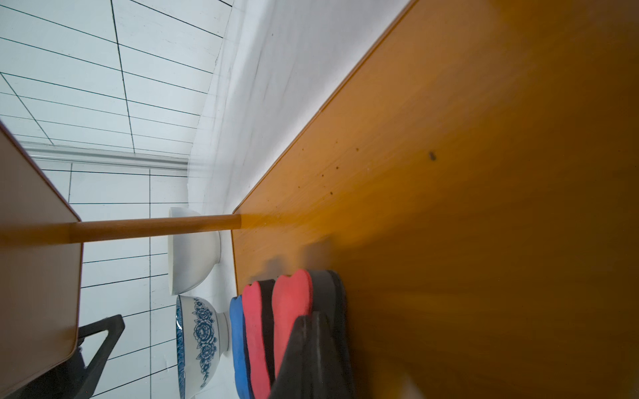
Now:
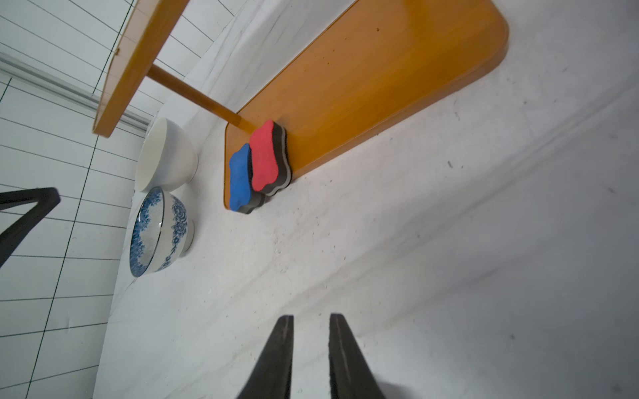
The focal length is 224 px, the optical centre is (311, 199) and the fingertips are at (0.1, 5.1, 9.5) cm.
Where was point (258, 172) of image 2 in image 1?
[254, 370]
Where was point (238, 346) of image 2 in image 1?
out of view
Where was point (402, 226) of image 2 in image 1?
out of view
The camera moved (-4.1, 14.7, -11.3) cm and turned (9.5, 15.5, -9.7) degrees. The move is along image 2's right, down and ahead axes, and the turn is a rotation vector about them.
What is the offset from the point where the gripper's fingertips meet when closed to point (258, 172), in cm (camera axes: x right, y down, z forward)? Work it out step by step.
Match in image 1: (254, 370)
Lens distortion: small
With the camera's turn undone = (254, 370) rotated by (-9.5, -15.5, 9.7) degrees = (122, 450)
Shift in y = 450 - 172 = 278 px
Pixels from centre = 450 - 199 = 251 px
Depth = (focal length * move down - pixels from centre * move ahead) / shift = (224 * 14.7 - 251 * (-11.3)) / 278 = (3292.8 - (-2836.3)) / 278 = 6129.1 / 278 = 22.0 cm
Right of the camera ≈ -5.2 cm
Down from the camera ≈ -2.5 cm
Offset = (right, down, depth) - fingertips = (-5.2, -2.5, 22.0) - (0.1, 5.1, 9.5) = (-5.3, -7.6, 12.5) cm
Between the fingers? no
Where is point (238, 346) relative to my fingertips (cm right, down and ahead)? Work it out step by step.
Match in image 1: out of view, so can't triangulate
Estimated depth ≈ 23.0 cm
Right of the camera ≈ -7.5 cm
Down from the camera ≈ 14.1 cm
Offset = (right, down, depth) - fingertips = (-7.5, 14.1, 23.0) - (0.1, 5.1, 9.5) = (-7.6, 9.0, 13.5) cm
Between the fingers? no
